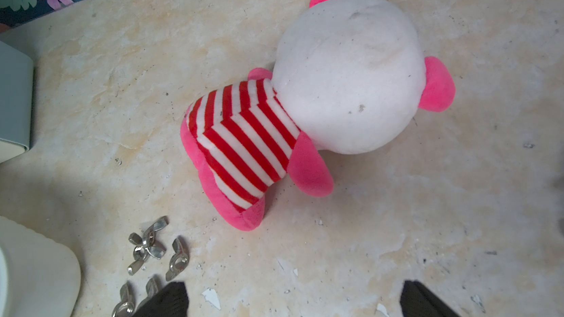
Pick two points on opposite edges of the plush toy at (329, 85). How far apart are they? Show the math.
Physical span ≈ 16.9 cm
Edges: (200, 180), (412, 26)
Apparent span = √((412 - 200)² + (180 - 26)²) = 262 px
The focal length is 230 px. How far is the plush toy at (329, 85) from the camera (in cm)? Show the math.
Depth = focal length · physical span / apparent span = 230 · 16.9 / 262 = 14.8 cm
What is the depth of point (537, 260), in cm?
16.2
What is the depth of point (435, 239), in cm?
17.7
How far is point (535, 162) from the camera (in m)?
0.177
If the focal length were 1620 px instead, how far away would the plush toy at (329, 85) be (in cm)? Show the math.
Depth = focal length · physical span / apparent span = 1620 · 16.9 / 262 = 104.5 cm
